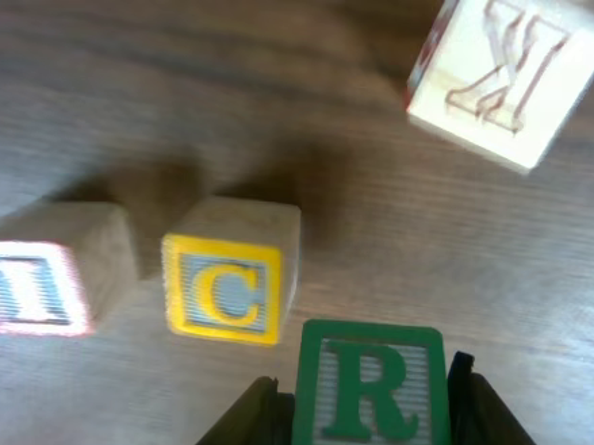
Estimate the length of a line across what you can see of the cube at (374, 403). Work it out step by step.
True size: about 2.8 cm
Edges: (297, 403), (447, 403)
Size in pixels = 447 - 297 = 150 px
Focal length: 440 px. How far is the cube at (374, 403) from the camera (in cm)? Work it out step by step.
Depth = focal length * true size / size in pixels = 440 * 2.8 / 150 = 8.2 cm
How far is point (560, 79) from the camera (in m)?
0.09
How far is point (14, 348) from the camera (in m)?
0.17
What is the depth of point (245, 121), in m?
0.12
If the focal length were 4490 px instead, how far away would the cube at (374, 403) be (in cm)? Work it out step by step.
Depth = focal length * true size / size in pixels = 4490 * 2.8 / 150 = 83.8 cm
